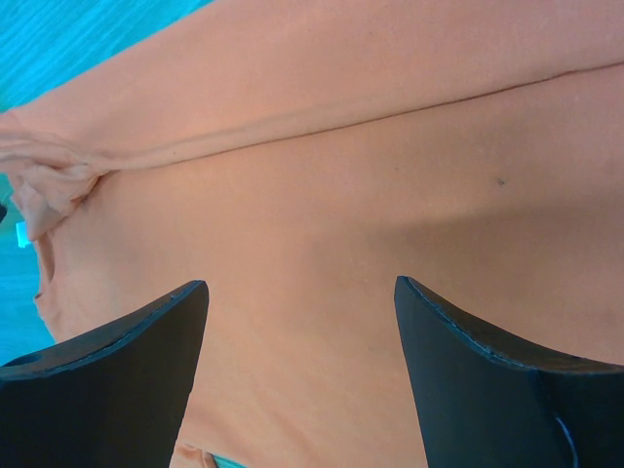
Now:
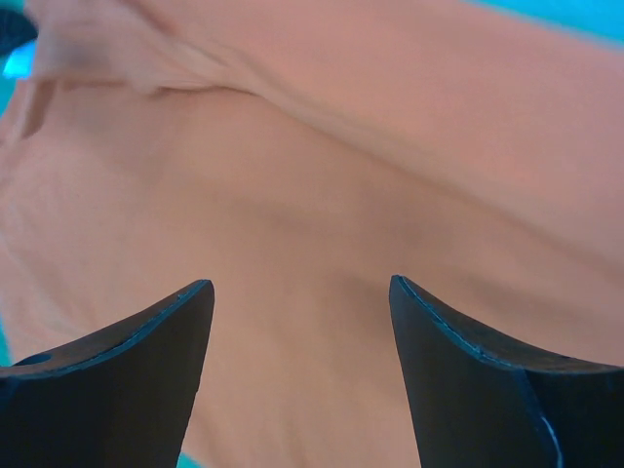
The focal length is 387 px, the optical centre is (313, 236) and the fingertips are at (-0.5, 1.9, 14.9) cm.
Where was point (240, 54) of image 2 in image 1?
[94, 151]
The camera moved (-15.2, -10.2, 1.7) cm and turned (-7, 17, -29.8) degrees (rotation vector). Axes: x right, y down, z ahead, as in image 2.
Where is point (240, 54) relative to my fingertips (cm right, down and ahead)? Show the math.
In image 1: (94, 151)
Lens distortion: small
With the camera's turn undone = (94, 151) rotated by (7, -17, 29.8) degrees = (8, -90)
Disparity in x = 8 - 240 = -232 px
Pixels from centre = 8 - 313 = -305 px
Depth = (focal length × move right - pixels from centre × move ahead) / disparity = (387 × (-15.2) - (-305) × 1.7) / (-232) = (-5882.4 - (-518.5)) / (-232) = -5363.9 / (-232) = 23.1 cm
Right of the camera = (x - centre x) × depth / focal length = (240 - 313) × 23.1 / 387 = -4.4 cm
Down from the camera = (y - centre y) × depth / focal length = (54 - 236) × 23.1 / 387 = -10.9 cm
Offset = (right, down, depth) - fingertips = (-4.4, -10.9, 23.1) - (-0.5, 1.9, 14.9) = (-3.9, -12.8, 8.2) cm
Between the fingers? no
